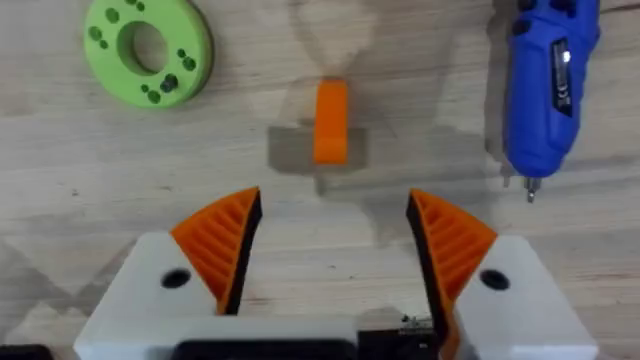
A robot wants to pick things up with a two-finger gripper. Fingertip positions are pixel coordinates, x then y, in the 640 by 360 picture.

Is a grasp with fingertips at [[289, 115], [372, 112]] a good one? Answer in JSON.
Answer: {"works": true}

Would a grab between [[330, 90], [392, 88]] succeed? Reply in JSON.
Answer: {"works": false, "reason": "slips"}

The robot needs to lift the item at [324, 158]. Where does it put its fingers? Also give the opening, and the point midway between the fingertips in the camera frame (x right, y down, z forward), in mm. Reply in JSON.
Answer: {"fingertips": [[300, 119], [361, 118]], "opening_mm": 40, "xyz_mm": [4, -36, 238]}

